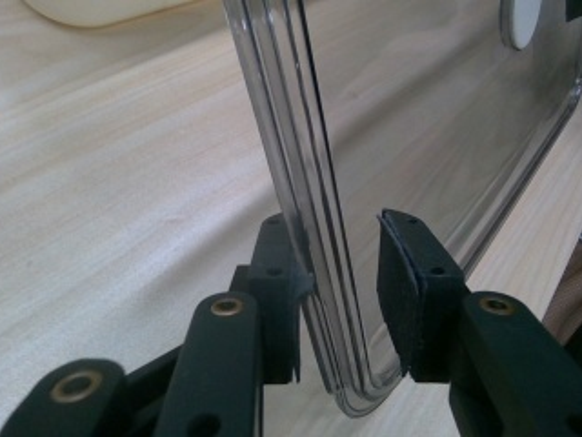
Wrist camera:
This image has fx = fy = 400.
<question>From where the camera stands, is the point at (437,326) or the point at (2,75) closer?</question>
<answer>the point at (437,326)</answer>
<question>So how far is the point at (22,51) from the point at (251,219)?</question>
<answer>12.3 cm</answer>
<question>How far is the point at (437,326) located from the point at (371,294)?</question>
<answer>9.4 cm</answer>
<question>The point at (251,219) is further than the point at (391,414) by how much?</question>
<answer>2.3 cm</answer>
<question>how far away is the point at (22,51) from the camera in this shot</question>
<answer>17.2 cm</answer>
